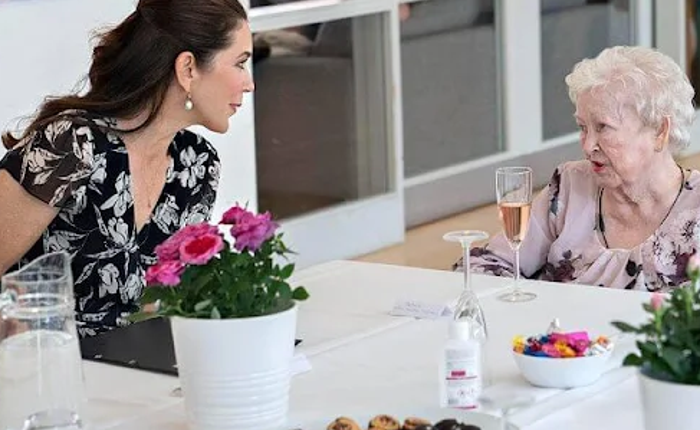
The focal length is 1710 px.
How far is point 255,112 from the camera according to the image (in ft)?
20.6

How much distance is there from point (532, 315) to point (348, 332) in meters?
0.32

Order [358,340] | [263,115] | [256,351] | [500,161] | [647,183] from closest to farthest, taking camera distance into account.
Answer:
[256,351] < [358,340] < [647,183] < [263,115] < [500,161]

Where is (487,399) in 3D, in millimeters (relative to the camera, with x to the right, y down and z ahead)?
(190, 253, 2349)

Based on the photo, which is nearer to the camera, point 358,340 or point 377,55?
point 358,340

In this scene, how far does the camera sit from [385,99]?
6677 mm

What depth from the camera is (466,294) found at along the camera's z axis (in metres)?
2.61

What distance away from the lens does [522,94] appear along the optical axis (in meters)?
7.56

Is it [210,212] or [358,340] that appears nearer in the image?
[358,340]

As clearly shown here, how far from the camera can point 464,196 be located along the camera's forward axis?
7.28m

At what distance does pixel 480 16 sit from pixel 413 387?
505 centimetres

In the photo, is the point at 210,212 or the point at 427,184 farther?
the point at 427,184

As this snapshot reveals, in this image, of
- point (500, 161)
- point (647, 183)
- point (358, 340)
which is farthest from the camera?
point (500, 161)

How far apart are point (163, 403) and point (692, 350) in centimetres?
88

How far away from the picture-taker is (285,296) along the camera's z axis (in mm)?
2217

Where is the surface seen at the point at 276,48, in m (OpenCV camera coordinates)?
(-0.27, -0.61, 6.27)

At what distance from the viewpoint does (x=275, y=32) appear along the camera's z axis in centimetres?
623

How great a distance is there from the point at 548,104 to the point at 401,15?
1.18 m

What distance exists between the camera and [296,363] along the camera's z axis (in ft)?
8.48

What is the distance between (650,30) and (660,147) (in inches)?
203

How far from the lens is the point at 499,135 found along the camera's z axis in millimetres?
7553

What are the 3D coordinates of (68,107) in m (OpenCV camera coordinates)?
(-0.53, -0.20, 3.26)

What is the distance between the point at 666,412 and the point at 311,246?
4555 millimetres
